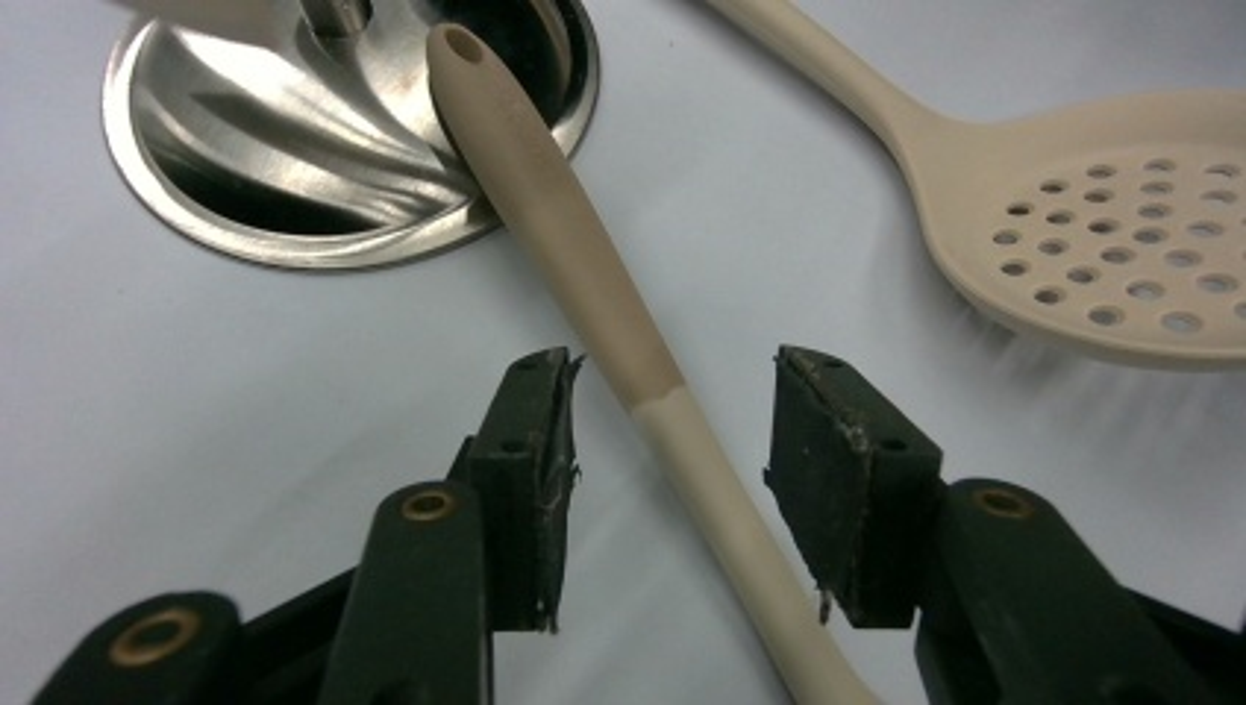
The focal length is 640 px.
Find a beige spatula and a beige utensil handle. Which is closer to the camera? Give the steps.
Beige spatula: pixel (1079, 198), depth ≈ 17.2 cm
Beige utensil handle: pixel (862, 101), depth ≈ 19.6 cm
Comparison: 17.2 < 19.6
Closer: beige spatula
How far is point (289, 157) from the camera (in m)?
0.174
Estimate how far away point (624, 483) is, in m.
0.150
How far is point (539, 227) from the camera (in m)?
0.151
